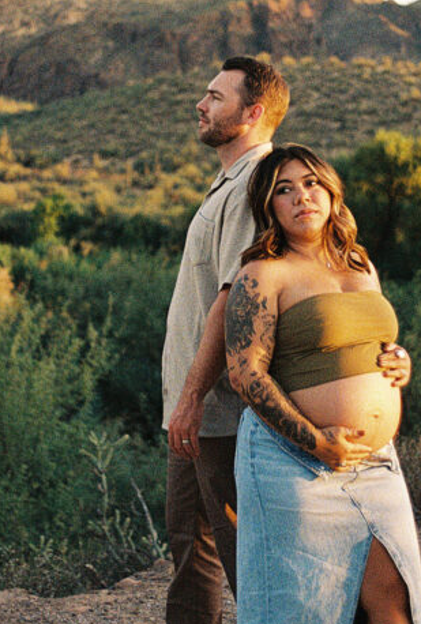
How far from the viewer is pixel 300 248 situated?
380 centimetres

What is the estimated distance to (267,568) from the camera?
3.74 metres

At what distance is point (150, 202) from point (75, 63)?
5067cm

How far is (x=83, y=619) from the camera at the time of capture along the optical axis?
19.6 feet

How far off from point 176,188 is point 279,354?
27.6 meters

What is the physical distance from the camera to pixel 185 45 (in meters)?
73.2

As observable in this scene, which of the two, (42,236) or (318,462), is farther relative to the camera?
(42,236)

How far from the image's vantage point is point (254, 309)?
145 inches

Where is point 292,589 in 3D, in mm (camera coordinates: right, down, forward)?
(247, 823, 3712)

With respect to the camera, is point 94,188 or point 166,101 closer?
point 94,188

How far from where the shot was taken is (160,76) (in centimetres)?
4998

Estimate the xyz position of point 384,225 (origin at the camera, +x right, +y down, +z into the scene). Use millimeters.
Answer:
(2847, -1405, 19454)

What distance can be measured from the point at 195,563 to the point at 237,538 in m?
0.64

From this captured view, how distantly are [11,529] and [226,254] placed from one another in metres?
4.02

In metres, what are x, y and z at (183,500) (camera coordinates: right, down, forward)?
(-0.10, 0.67, 4.41)

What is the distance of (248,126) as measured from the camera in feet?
13.7

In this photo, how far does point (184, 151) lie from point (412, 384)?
2814cm

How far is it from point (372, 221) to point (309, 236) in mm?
15844

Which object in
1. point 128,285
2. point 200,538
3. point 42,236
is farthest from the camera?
point 42,236

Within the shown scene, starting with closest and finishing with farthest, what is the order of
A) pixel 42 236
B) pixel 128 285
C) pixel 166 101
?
pixel 128 285, pixel 42 236, pixel 166 101

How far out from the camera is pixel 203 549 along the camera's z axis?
175 inches

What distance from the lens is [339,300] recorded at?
3.70 meters

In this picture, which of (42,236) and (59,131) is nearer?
(42,236)
